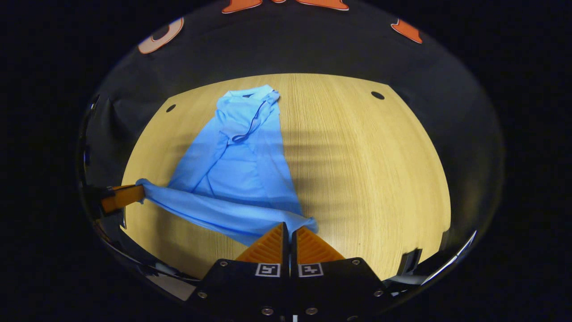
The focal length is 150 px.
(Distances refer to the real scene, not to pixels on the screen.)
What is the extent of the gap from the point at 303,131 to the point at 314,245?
269 mm

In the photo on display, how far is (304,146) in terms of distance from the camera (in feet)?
0.964

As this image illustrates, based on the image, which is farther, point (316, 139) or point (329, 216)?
point (316, 139)

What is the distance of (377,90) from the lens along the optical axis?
0.431 m

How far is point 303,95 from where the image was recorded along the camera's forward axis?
0.396 metres

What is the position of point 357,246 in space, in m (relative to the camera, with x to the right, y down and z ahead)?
(0.122, 0.159, 0.186)

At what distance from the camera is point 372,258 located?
0.168 m

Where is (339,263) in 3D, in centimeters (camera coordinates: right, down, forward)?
(3.3, 7.0, 6.4)

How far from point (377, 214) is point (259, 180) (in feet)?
0.757

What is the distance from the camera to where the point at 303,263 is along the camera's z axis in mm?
70

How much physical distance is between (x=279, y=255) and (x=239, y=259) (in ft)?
0.100

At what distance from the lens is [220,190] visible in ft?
0.802

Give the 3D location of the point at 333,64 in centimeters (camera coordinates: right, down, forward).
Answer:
(18.6, -45.8, 41.6)

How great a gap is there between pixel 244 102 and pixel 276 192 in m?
0.296

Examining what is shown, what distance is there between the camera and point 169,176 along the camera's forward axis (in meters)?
0.271

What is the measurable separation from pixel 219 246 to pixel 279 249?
0.563 feet

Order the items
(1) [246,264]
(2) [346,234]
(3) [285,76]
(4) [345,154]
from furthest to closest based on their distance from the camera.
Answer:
(3) [285,76]
(4) [345,154]
(2) [346,234]
(1) [246,264]

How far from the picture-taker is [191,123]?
1.187 feet

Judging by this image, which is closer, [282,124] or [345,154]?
[345,154]

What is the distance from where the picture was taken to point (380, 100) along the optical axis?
0.388 meters

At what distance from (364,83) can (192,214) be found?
29.56 inches

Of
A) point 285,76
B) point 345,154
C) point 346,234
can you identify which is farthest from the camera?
point 285,76

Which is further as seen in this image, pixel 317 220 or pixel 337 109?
pixel 337 109
